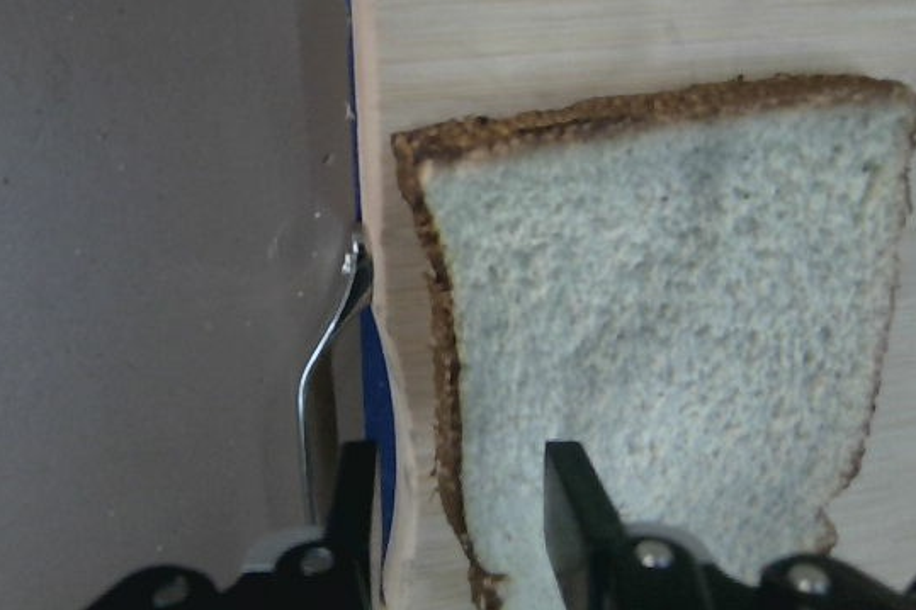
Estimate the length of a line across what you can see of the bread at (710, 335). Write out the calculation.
Actual span ≈ 10.3 cm
Opposite edges: (434, 373), (890, 311)
Span in the image = √((890 - 434)² + (373 - 311)²) = 460 px
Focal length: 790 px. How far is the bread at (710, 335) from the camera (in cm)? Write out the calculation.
Distance from the camera = focal length × actual span / span in the image = 790 × 10.3 / 460 = 17.7 cm
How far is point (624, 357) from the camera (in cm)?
16.7
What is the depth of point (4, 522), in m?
0.181
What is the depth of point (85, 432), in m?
0.178
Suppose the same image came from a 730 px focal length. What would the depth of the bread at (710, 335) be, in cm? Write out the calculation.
Distance from the camera = focal length × actual span / span in the image = 730 × 10.3 / 460 = 16.3 cm
